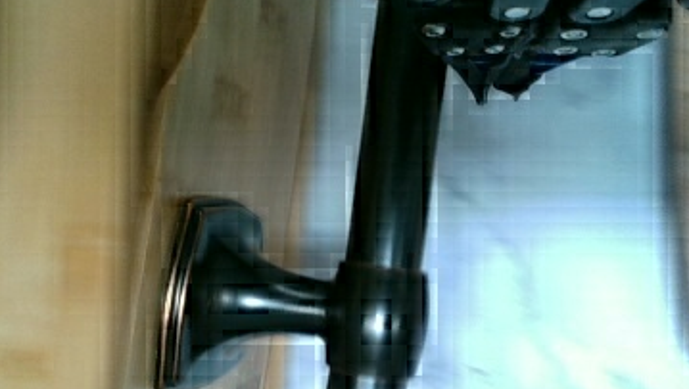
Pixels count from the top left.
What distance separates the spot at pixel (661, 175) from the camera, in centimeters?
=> about 20cm
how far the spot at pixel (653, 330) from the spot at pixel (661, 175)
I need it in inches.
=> about 2in
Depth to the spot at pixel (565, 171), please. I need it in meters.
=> about 0.21m
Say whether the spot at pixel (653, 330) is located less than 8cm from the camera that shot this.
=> no
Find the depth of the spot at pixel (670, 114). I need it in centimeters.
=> about 20cm
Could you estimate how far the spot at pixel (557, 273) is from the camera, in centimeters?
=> about 21cm
